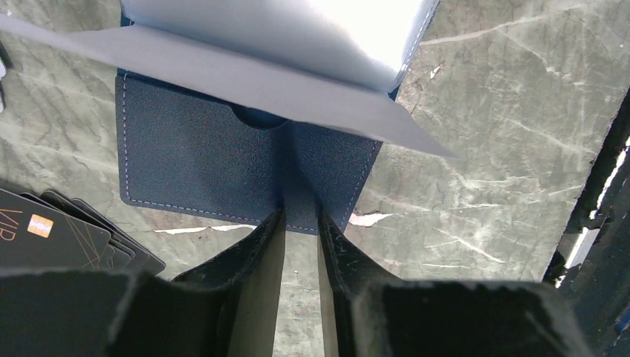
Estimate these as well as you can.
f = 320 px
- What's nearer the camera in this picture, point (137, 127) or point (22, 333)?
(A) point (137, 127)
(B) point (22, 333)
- B
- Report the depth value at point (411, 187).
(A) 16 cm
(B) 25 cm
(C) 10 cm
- A
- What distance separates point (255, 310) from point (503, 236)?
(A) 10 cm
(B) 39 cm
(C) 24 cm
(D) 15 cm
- D
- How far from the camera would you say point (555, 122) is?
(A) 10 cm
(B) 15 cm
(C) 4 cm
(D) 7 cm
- B
